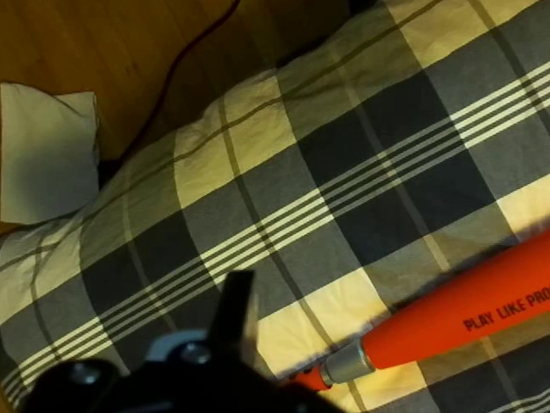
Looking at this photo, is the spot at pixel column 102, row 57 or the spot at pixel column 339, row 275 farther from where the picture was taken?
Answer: spot at pixel column 102, row 57
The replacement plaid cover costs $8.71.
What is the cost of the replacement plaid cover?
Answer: The replacement plaid cover costs $8.71.
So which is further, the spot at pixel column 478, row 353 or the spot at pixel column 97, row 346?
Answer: spot at pixel column 97, row 346
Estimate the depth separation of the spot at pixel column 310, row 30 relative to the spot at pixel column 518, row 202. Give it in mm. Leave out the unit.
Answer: 644
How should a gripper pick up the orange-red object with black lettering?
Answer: It should close firmly around the thick, lettered section and lift it steadily.
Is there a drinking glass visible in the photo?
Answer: No, there is not.
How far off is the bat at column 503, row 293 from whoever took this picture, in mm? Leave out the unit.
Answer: 592
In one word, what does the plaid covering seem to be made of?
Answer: Fabric
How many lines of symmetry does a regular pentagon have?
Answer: Five lines of symmetry
